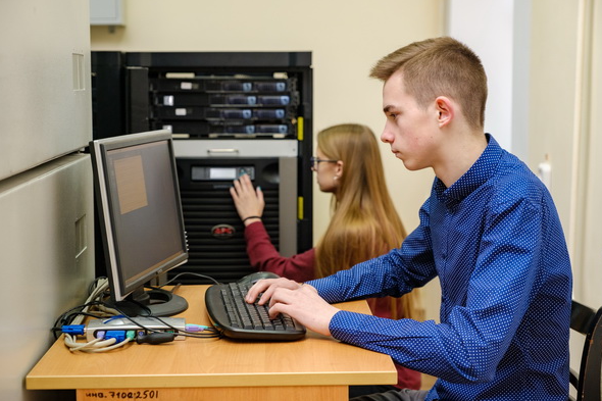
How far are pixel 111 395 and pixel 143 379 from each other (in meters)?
0.07

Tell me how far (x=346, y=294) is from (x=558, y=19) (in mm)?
1407

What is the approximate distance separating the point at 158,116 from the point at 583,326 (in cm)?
145

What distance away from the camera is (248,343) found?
1.58 m

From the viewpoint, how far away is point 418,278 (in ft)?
6.14

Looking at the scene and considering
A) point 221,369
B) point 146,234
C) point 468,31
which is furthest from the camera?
point 468,31

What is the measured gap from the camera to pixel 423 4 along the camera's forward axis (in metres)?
3.44

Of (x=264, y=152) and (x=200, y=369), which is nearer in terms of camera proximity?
(x=200, y=369)

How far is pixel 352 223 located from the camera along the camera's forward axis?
241 centimetres

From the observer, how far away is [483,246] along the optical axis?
149 centimetres

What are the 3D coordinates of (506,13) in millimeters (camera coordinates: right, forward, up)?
(857, 3398, 779)

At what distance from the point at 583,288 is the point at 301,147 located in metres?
0.98

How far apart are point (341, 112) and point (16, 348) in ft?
7.54

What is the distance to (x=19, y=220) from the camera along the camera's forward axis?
137 cm

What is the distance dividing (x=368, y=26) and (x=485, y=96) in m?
1.87

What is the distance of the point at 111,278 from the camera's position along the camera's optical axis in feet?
5.24

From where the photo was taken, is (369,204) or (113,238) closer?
(113,238)

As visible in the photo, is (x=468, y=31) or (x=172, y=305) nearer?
(x=172, y=305)

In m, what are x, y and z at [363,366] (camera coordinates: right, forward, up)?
(0.11, 1.45, -0.30)

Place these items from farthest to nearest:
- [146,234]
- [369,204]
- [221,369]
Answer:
[369,204] → [146,234] → [221,369]

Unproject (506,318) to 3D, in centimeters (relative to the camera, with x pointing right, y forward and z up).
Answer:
(36, 141, -21)

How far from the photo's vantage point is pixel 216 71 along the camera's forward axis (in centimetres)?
257

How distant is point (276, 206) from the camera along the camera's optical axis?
2568 millimetres
